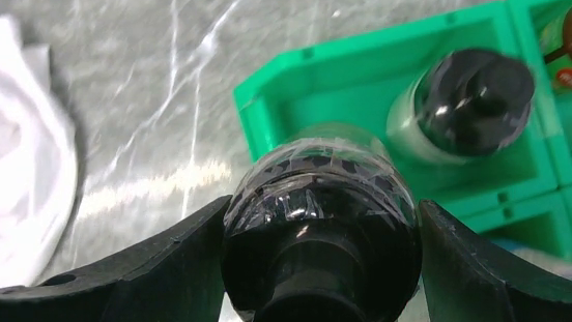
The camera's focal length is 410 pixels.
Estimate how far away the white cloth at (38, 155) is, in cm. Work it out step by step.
Physical size ≈ 17.1 cm
Edge pixels: (38, 46), (38, 274)
Apparent size = 274 - 46 = 228 px
Distance from the camera = focal length · physical size / apparent size = 410 · 17.1 / 228 = 30.8 cm
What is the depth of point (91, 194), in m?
0.306
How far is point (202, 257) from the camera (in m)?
0.091
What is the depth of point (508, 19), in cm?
24.5
